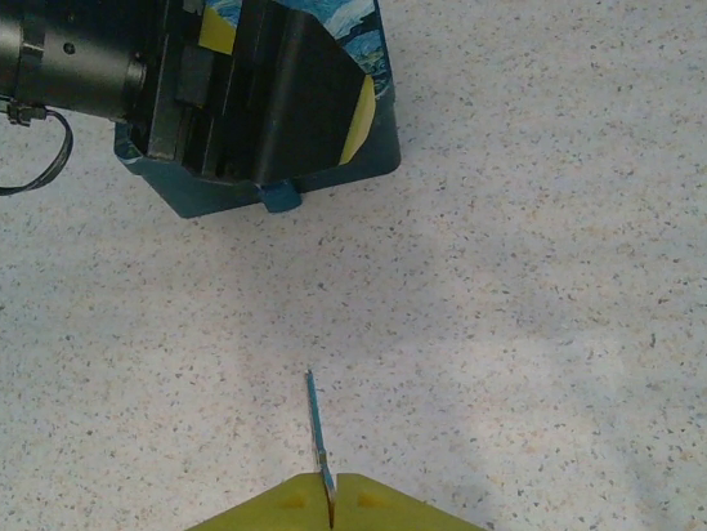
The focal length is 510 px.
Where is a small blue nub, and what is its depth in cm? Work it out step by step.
Location: (282, 196)
Edge pixels: (262, 202), (299, 192)
Span in the image = sqrt((299 - 262)^2 + (202 - 192)^2) = 38 px
Actual span ≈ 2.6 cm
Depth = focal length * actual span / span in the image = 510 * 2.6 / 38 = 34.9 cm
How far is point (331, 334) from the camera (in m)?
0.316
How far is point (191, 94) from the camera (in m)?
0.174
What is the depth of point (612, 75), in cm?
33.1
